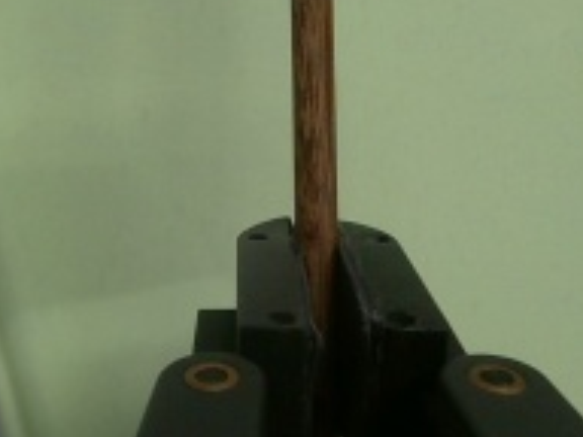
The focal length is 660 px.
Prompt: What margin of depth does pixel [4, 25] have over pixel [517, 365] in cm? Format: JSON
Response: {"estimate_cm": 5.2}

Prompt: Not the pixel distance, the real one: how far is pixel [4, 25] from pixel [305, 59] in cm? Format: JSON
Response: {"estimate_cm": 6.8}

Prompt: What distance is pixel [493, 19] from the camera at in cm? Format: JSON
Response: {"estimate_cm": 20.1}

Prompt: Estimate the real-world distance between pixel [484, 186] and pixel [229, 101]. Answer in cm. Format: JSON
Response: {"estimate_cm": 7.6}

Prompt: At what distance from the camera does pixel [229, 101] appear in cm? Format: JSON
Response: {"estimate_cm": 15.1}

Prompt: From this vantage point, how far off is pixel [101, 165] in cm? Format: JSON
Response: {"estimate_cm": 13.3}

